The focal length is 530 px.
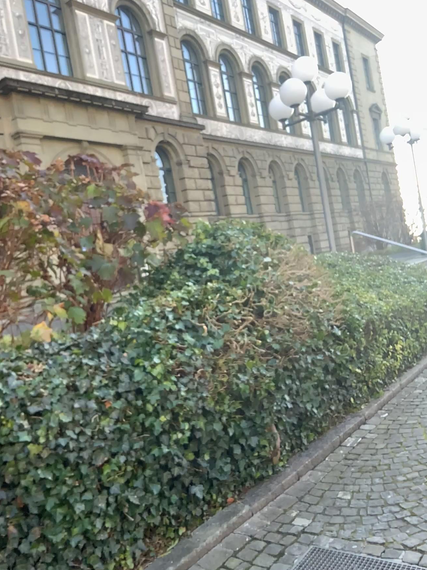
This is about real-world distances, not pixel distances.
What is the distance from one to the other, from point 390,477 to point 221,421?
1.22m

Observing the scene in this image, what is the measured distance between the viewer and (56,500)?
248 cm

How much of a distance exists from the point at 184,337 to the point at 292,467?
134 centimetres

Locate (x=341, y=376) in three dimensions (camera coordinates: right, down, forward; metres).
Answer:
(1.18, 0.85, 4.86)

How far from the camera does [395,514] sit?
305cm

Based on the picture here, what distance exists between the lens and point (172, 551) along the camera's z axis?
114 inches

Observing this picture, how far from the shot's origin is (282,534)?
9.88 feet

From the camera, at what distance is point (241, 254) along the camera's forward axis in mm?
4432

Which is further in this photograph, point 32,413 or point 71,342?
point 71,342

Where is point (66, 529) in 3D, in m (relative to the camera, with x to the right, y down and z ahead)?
(-0.69, 1.15, 2.48)

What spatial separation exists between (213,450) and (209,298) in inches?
40.3

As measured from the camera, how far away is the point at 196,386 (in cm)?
332

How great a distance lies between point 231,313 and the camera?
376 centimetres

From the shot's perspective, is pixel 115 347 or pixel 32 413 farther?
pixel 115 347

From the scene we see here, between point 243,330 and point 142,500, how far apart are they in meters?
1.45

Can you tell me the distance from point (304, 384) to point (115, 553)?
2.06 meters

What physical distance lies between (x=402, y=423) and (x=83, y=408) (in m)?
2.93

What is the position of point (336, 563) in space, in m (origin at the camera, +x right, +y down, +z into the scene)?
(0.62, 1.40, 2.65)

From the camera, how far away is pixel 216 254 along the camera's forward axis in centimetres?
453

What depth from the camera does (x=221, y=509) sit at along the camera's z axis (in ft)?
10.8
